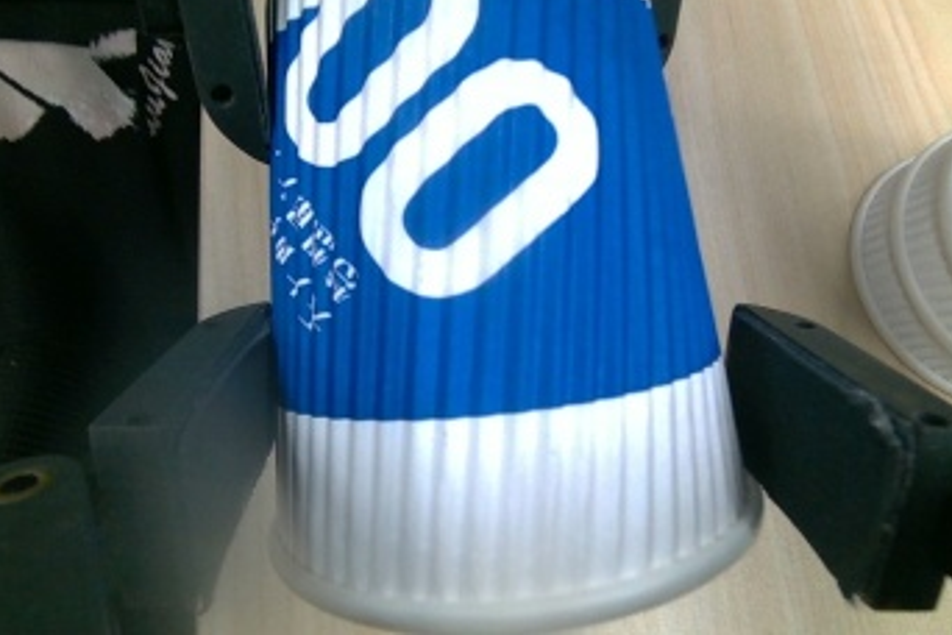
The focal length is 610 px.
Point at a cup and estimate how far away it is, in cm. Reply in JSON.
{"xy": [516, 491], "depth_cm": 5.8}
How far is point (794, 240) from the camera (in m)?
0.175
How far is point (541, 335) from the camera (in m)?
0.061
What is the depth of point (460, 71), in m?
0.062
